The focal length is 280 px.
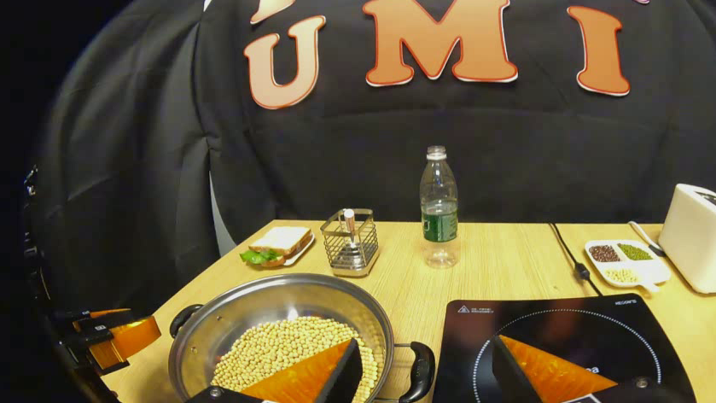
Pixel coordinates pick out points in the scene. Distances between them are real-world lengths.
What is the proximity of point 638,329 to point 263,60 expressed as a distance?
1081 mm

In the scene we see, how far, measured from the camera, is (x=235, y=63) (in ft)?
2.52

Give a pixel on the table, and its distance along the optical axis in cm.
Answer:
(505, 260), 44.2 cm

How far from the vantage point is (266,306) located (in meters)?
0.35

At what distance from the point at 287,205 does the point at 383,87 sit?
517 millimetres

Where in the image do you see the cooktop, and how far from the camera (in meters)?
(556, 337), 0.195 meters

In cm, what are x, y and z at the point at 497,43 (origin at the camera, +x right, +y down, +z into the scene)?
(30.0, -45.1, 49.7)

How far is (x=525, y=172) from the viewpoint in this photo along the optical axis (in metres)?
0.58

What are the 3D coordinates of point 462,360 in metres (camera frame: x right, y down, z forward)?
(0.093, 0.174, 0.209)

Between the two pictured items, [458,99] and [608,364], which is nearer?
[608,364]

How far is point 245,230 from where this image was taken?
964 mm

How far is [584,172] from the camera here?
0.51 m

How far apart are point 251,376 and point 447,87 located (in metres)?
0.73

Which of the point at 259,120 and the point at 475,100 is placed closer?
the point at 475,100

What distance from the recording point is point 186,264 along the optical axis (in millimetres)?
781

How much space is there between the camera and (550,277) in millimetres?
358

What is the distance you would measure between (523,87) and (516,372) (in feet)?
2.19

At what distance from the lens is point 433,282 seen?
0.43 meters

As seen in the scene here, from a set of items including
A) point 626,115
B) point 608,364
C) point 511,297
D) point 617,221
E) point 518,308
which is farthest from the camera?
point 617,221
